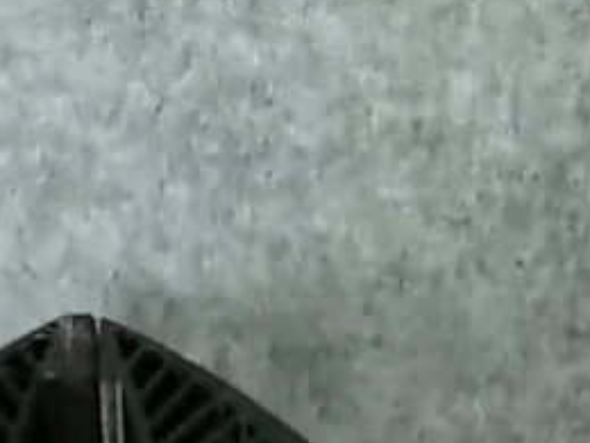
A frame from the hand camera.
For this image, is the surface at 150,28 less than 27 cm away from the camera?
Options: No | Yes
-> Yes
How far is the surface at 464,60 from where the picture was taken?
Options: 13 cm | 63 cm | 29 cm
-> 13 cm
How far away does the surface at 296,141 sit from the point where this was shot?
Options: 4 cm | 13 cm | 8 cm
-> 13 cm
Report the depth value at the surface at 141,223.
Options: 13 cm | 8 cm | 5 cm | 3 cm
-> 13 cm
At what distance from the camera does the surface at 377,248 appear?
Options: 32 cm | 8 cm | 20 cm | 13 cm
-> 13 cm
